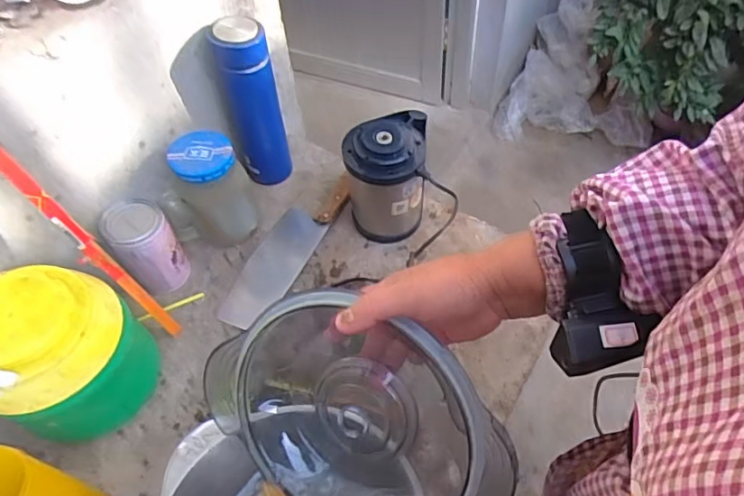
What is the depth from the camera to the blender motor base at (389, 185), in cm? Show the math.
Edge pixels: (384, 116), (384, 243)
True size parallel to the image plane ≈ 17.4 cm
Size in pixels = 243 - 116 = 127 px
Focal length ≈ 530 px
Depth = focal length * true size / size in pixels = 530 * 17.4 / 127 = 72.6 cm
